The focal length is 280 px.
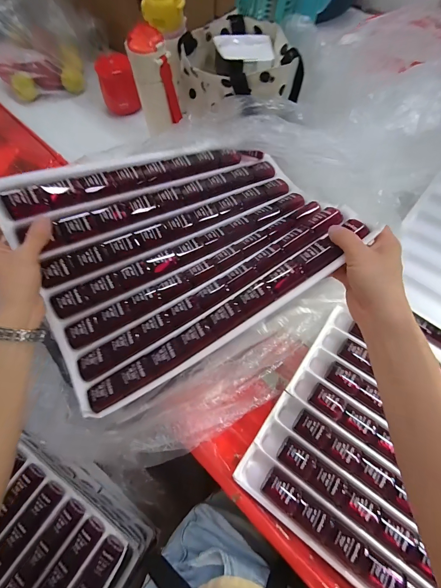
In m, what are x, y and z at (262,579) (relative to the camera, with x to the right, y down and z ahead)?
(0.050, 0.342, 0.334)

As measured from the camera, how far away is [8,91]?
2.496 feet

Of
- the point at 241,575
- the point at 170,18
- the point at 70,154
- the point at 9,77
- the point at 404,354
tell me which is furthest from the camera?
the point at 9,77

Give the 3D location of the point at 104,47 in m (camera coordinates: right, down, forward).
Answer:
(-0.313, -0.663, 0.750)

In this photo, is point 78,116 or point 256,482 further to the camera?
point 78,116

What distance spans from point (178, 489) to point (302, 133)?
2.352ft

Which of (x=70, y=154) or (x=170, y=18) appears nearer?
(x=170, y=18)

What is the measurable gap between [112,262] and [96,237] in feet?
0.116

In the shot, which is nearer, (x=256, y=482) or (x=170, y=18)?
(x=256, y=482)

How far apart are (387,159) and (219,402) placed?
0.468 meters

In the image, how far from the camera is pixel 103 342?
34.1 cm

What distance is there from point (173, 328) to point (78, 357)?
0.124 meters

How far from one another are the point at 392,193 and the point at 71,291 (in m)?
0.527

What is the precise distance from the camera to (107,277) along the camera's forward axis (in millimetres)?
353

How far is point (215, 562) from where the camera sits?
0.355m

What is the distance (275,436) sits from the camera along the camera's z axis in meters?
0.384

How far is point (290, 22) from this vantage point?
0.456 m

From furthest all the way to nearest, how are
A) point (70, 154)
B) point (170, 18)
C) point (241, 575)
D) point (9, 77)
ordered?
point (9, 77) > point (70, 154) > point (170, 18) > point (241, 575)

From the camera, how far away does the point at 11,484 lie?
1.402 ft

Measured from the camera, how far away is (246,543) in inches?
15.27

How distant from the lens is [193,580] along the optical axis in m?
0.339

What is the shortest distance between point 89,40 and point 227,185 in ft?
2.271

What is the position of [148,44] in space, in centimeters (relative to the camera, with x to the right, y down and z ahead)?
(-11.8, -41.1, 46.0)
